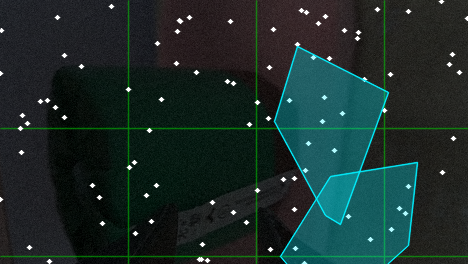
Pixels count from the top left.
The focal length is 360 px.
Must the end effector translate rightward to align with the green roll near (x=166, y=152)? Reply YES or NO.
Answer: NO
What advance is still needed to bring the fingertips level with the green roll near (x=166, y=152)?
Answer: Approximately 1.4cm
